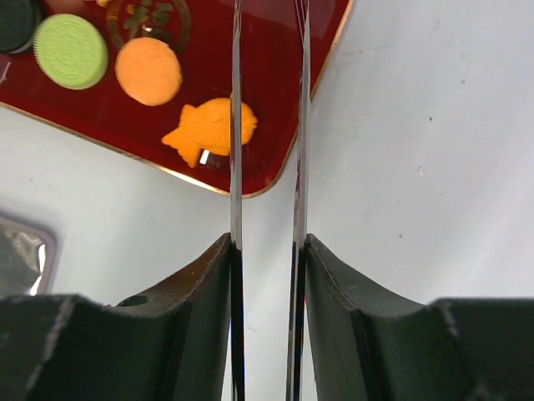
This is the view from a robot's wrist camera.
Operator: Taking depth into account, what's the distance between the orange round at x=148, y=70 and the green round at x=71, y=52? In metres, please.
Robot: Best guess: 0.049 m.
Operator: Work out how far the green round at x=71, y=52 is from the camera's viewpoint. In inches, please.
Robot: Roughly 8.1 in.
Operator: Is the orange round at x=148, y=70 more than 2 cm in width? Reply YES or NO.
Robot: YES
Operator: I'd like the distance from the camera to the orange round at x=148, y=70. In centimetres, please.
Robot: Its depth is about 21.0 cm.
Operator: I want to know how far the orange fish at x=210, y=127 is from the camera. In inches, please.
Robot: The orange fish at x=210, y=127 sits about 8.2 in away.
